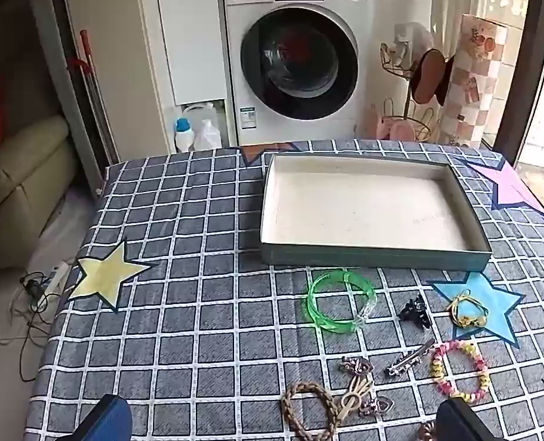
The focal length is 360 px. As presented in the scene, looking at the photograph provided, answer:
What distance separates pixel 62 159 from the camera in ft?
4.08

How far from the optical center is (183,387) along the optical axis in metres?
0.32

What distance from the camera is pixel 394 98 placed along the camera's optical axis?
1.58 meters

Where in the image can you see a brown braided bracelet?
[310,413]

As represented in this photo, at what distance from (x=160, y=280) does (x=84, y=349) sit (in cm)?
12.6

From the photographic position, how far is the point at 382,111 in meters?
1.62

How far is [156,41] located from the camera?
1.25 m

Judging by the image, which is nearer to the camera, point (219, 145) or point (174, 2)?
point (174, 2)

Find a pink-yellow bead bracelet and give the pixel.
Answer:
(460, 370)

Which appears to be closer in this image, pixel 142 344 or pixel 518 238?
pixel 142 344

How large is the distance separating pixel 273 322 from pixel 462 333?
210mm

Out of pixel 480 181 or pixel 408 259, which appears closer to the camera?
pixel 408 259

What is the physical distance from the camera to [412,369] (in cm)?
31.7

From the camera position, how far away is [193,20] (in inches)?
52.26

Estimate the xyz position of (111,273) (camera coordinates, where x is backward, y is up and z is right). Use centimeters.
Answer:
(-44.0, -6.2, -21.1)

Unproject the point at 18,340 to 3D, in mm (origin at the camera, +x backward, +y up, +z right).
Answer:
(-985, -364, -888)

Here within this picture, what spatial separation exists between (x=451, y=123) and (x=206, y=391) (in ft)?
4.09

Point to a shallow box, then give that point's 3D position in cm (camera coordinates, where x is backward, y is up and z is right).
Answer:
(372, 257), at (-40.9, -4.1, 11.7)

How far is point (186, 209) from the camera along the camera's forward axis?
0.53m

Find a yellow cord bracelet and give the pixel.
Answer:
(467, 308)

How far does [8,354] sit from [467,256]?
4.366 ft

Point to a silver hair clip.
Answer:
(407, 361)

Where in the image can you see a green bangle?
[341, 302]
